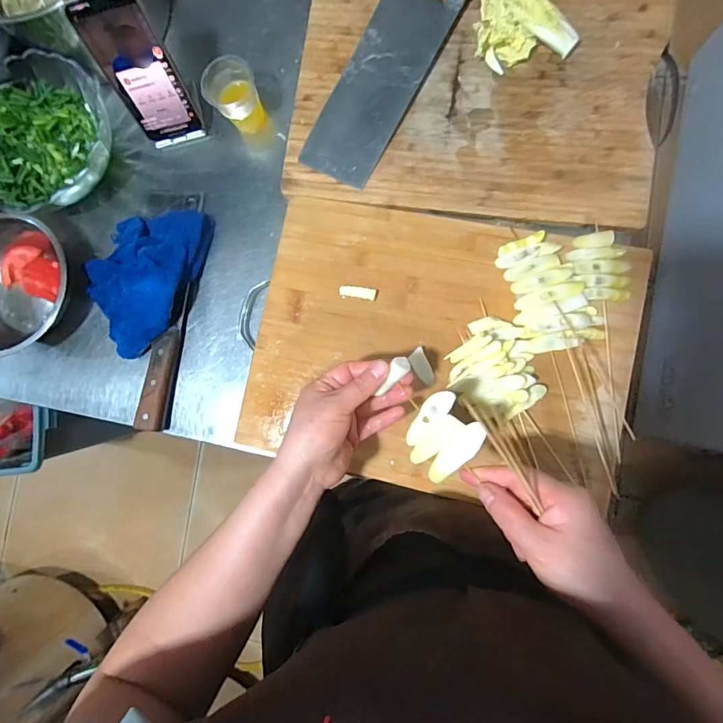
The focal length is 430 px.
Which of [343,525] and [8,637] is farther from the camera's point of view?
[8,637]

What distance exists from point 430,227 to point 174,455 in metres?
1.190

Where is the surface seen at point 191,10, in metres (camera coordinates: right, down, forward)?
(-0.228, -0.471, 0.560)

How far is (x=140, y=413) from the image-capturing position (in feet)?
1.623

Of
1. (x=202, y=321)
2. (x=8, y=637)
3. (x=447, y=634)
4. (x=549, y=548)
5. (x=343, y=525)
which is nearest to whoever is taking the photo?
(x=447, y=634)

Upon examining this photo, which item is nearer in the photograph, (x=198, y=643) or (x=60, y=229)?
(x=198, y=643)

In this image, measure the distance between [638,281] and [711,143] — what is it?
0.963 metres

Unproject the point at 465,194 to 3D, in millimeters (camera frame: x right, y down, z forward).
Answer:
(115, -186, 479)

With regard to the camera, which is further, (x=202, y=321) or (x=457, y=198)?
(x=202, y=321)

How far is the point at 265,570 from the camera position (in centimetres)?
34.4

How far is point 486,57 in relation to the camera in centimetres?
48.3

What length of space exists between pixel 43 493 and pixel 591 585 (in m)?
1.625

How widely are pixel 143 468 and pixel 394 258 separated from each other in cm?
124.5

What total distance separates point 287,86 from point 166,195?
20.5cm

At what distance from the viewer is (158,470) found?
1373 mm

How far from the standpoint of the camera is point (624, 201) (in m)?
0.454

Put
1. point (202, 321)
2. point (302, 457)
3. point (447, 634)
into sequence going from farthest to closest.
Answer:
1. point (202, 321)
2. point (302, 457)
3. point (447, 634)

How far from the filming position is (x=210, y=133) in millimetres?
545

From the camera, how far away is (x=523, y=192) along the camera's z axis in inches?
18.59

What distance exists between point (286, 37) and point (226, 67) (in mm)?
101

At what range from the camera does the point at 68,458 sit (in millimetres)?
1373

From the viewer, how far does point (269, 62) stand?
54.2 centimetres

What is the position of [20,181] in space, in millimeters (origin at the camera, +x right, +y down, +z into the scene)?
(-420, -223, 515)
